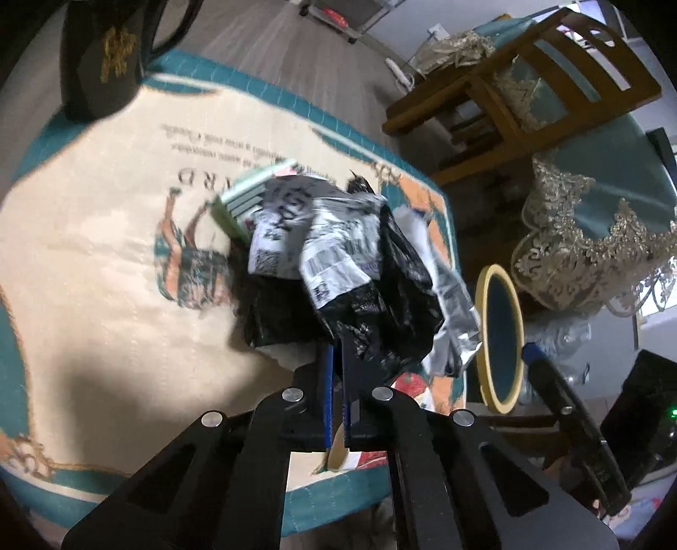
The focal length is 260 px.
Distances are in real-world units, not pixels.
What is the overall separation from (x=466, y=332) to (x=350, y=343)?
132 mm

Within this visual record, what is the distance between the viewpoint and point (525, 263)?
1.414ft

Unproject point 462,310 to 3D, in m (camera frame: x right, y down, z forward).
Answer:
(0.102, 0.026, 0.197)

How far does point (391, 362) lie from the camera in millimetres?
144

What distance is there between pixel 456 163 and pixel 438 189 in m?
0.764

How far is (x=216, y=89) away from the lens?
0.171 metres

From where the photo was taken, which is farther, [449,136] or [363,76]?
[449,136]

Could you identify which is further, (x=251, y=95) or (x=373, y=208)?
(x=251, y=95)

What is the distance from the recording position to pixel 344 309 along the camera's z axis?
5.04 inches

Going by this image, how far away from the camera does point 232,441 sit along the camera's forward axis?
0.061m

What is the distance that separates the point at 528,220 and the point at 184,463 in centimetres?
64.7

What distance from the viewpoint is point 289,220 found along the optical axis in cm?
13.7

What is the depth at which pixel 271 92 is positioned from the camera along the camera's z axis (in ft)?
0.689

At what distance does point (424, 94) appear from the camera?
706mm

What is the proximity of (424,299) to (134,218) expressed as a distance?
182 mm

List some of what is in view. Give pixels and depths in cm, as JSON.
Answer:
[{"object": "crumpled black plastic bag", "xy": [381, 305], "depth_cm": 13.9}, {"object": "green striped packet", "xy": [246, 199], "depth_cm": 15.7}]

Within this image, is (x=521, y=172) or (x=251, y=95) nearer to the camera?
(x=251, y=95)

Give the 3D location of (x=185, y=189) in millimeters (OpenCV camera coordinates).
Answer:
(-104, -61, 148)
